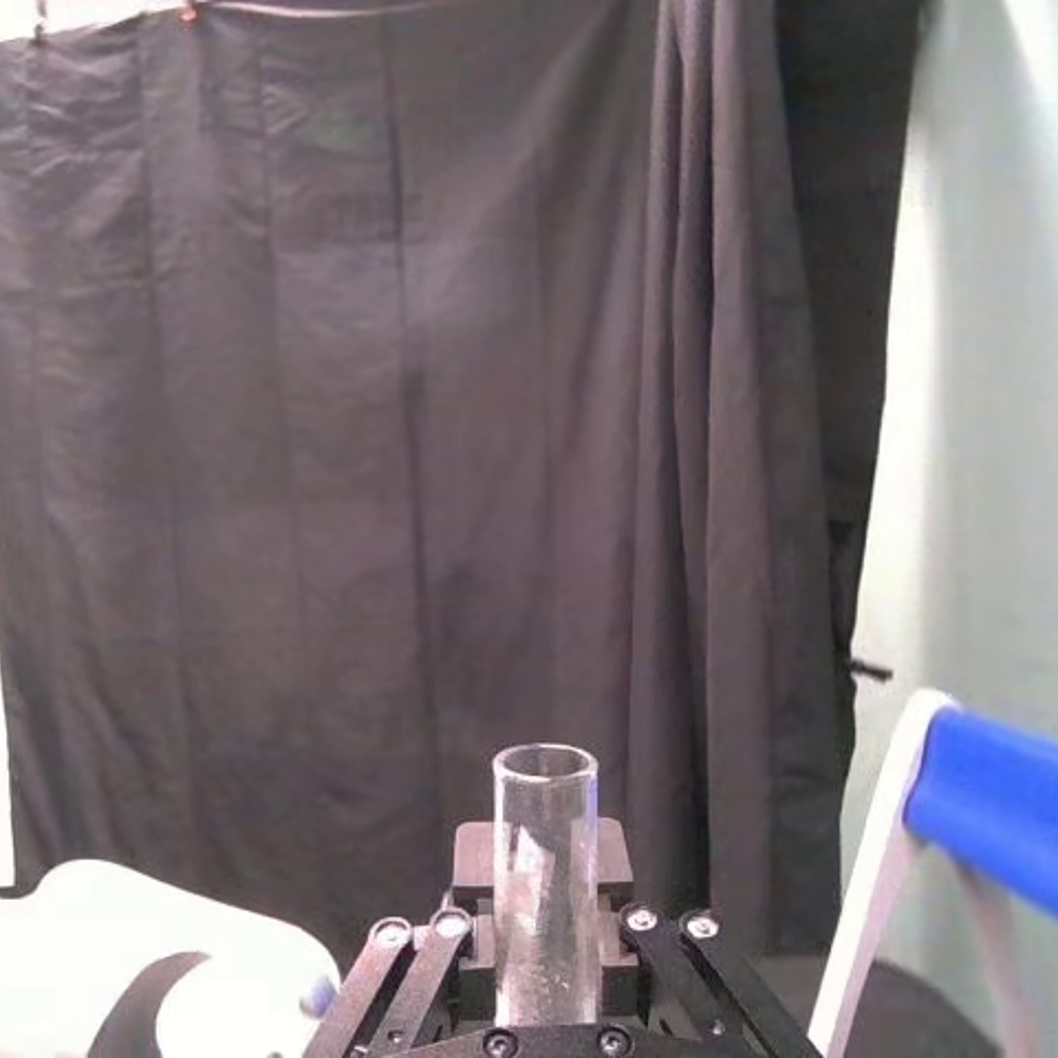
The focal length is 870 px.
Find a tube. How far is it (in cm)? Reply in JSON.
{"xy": [549, 990], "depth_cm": 14.0}
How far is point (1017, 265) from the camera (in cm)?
97.8
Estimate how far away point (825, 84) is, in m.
1.067
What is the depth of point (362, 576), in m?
1.238
